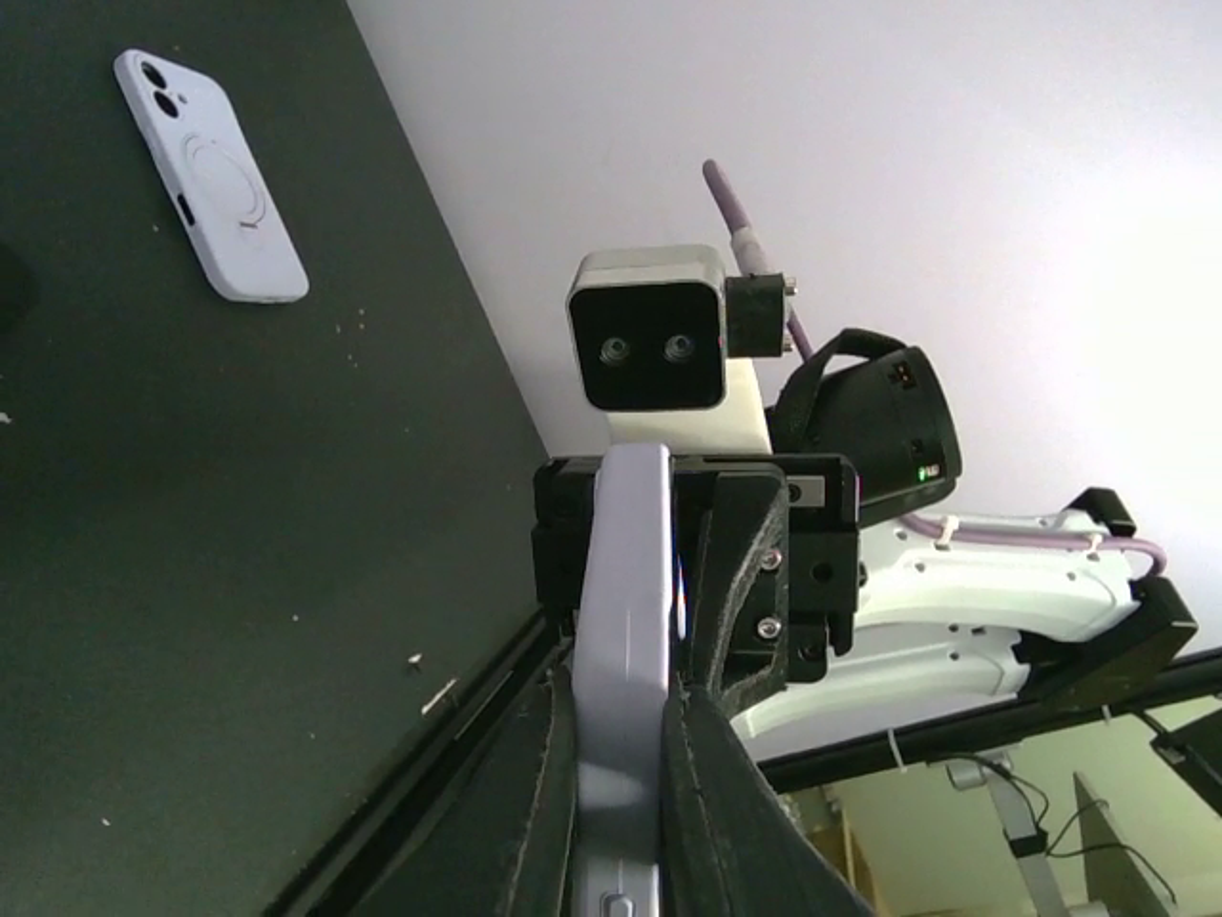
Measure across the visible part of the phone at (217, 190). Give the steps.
True span ≈ 15.1 cm
Endpoints: (158, 58), (268, 301)
Span in pixels = √((268 - 158)² + (301 - 58)²) = 267 px
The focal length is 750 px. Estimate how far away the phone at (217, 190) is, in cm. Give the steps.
Distance = focal length × true span / span in pixels = 750 × 15.1 / 267 = 42.4 cm
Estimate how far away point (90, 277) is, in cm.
35.3
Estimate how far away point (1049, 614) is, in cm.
40.0
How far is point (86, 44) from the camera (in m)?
0.40
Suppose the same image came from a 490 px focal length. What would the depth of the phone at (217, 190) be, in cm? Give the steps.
Distance = focal length × true span / span in pixels = 490 × 15.1 / 267 = 27.7 cm
